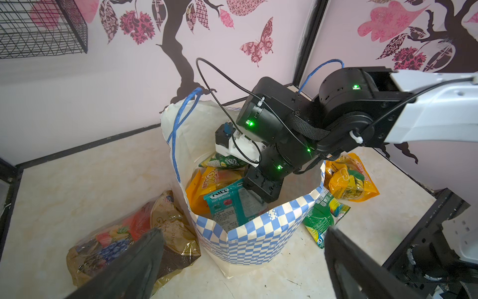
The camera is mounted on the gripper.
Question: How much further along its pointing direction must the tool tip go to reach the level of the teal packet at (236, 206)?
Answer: 8.0 in.

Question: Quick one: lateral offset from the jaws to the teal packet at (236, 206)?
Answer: Left by 0.4 in.

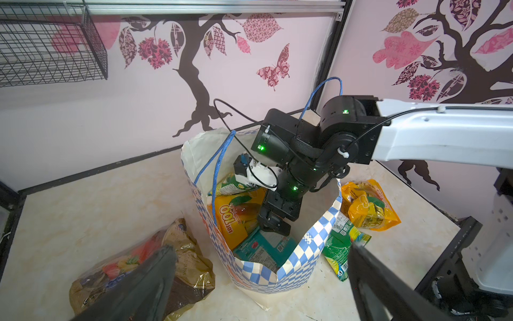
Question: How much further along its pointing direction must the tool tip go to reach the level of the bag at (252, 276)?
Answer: 2.6 in.

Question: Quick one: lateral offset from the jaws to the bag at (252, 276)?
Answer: Left by 0.3 in.

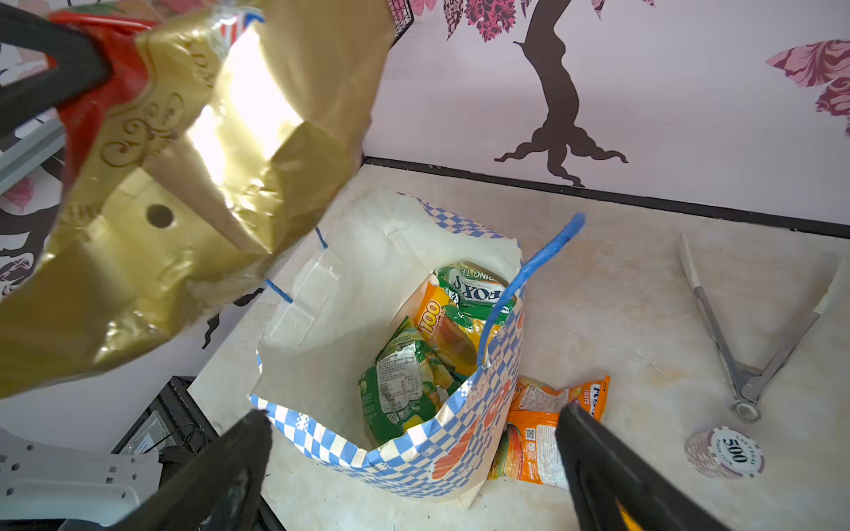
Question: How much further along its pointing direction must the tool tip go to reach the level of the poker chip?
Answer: 4.7 in.

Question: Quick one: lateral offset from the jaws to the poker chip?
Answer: Right by 12.0 in.

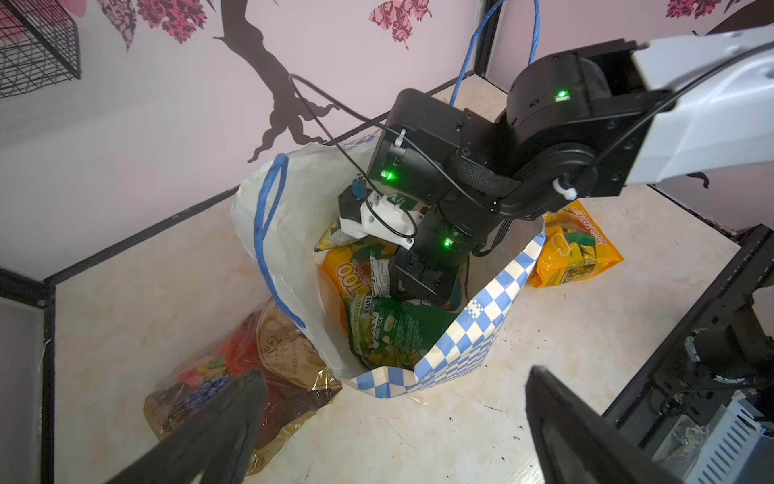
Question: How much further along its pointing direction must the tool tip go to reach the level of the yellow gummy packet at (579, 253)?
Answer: 12.1 in.

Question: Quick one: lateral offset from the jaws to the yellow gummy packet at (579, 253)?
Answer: Right by 11.8 in.

